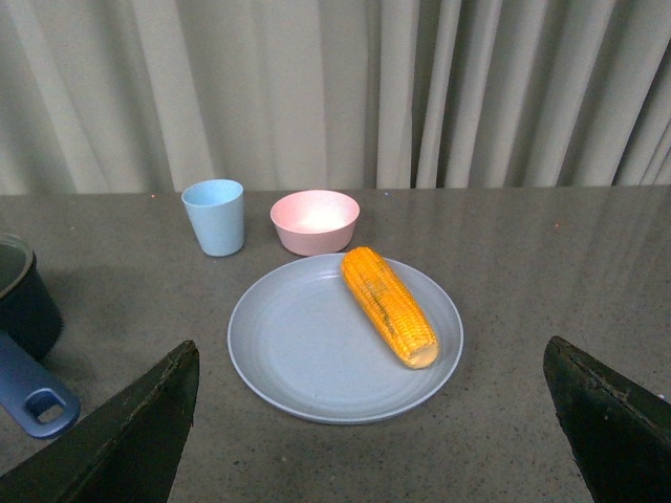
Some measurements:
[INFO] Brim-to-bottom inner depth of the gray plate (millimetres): 24
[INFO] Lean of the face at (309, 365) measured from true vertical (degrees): 88
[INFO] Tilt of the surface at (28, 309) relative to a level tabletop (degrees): 85
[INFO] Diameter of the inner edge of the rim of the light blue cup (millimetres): 69
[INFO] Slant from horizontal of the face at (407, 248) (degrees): 0
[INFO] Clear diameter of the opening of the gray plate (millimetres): 214
